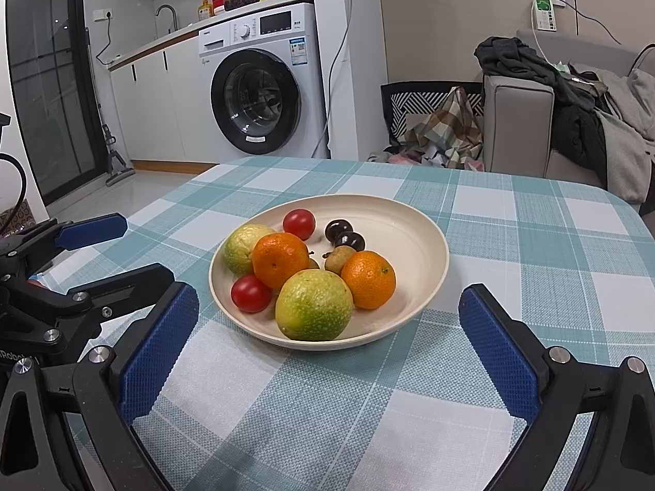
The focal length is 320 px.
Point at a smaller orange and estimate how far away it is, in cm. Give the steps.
Pixel: (367, 272)
Edges: (357, 252), (383, 304)
Size in the image = sqrt((383 - 357)^2 + (304 - 252)^2) = 58 px
Actual size: about 4.0 cm
Distance = focal length * actual size / size in the image = 320 * 4.0 / 58 = 22.1 cm
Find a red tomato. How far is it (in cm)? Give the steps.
Pixel: (252, 295)
Edges: (235, 282), (265, 308)
Size in the image = sqrt((265 - 235)^2 + (308 - 282)^2) = 40 px
Actual size: about 2.9 cm
Distance = focal length * actual size / size in the image = 320 * 2.9 / 40 = 23.2 cm
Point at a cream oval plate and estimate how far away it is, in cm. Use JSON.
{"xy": [395, 230], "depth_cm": 29.8}
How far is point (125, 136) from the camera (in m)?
2.05
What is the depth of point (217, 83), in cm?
131.2
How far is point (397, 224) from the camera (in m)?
0.30
